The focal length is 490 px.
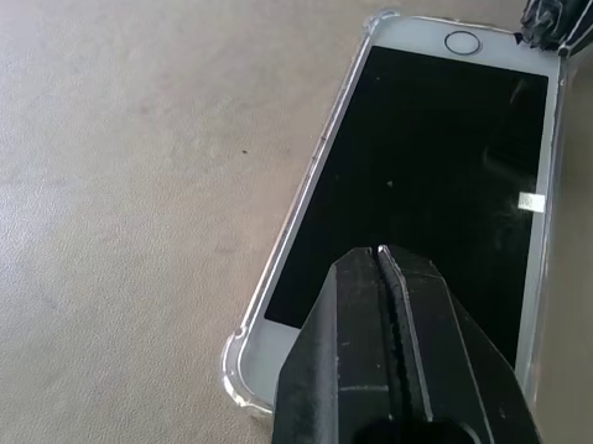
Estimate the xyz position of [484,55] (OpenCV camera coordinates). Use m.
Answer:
(0.056, -0.050, 0.143)

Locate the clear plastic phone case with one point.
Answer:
[240,364]

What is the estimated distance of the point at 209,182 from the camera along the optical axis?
0.14 m

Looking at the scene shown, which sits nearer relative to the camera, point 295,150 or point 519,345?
point 519,345

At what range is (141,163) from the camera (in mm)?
150

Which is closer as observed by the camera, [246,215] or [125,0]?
[246,215]

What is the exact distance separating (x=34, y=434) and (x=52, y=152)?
0.09 metres

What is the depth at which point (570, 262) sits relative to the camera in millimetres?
116

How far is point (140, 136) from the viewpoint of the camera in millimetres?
157

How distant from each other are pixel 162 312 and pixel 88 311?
20mm

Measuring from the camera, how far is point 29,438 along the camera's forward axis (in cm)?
11.0

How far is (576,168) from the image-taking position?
130 mm

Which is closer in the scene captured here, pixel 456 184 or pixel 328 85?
pixel 456 184

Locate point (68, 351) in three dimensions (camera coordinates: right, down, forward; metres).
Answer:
(-0.055, 0.031, 0.121)

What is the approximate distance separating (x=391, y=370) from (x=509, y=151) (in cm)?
8.5

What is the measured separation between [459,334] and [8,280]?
12.0 centimetres

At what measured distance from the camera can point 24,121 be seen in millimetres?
167

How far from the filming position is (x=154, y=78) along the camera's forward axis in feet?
0.56
